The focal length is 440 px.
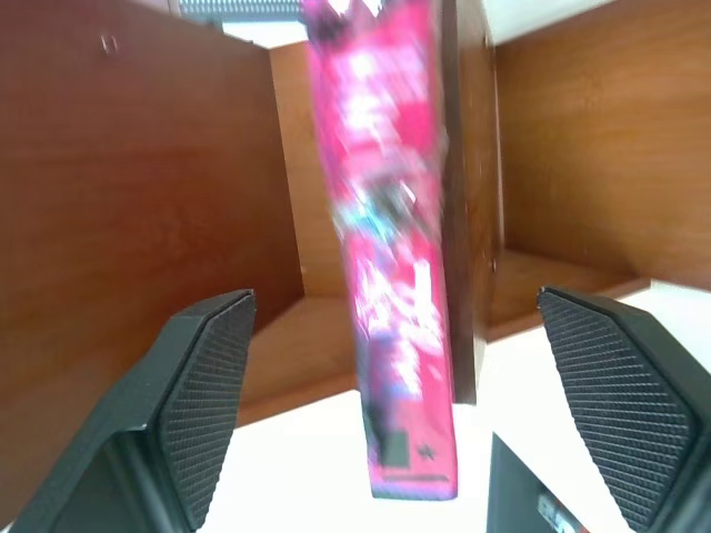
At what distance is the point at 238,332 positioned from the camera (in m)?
0.095

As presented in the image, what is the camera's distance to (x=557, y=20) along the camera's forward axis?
30.1cm

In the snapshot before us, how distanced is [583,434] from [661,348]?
28 mm

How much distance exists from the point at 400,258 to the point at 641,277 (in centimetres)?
22.6

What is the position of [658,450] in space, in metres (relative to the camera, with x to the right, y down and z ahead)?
(0.047, 0.028, 0.067)

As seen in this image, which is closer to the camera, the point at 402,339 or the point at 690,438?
the point at 690,438

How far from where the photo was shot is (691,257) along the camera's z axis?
0.248m

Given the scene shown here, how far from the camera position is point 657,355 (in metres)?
0.070

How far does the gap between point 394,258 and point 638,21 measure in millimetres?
245

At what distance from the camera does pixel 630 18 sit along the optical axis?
25.2 cm

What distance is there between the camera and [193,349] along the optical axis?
0.242 feet

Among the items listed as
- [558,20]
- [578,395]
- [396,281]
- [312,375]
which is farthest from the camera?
[558,20]

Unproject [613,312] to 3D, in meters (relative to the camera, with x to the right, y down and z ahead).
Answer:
(0.048, 0.008, 0.081)

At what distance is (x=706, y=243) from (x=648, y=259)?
34mm

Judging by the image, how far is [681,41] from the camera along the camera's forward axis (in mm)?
230

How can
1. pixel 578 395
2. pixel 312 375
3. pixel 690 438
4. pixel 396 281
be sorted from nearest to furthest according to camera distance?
1. pixel 690 438
2. pixel 578 395
3. pixel 396 281
4. pixel 312 375

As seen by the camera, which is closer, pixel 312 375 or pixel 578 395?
pixel 578 395

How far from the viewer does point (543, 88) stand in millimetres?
324

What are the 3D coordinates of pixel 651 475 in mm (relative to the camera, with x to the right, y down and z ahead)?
(47, 33, 68)

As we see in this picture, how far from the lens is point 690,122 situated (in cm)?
23.5

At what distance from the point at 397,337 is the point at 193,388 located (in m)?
0.065
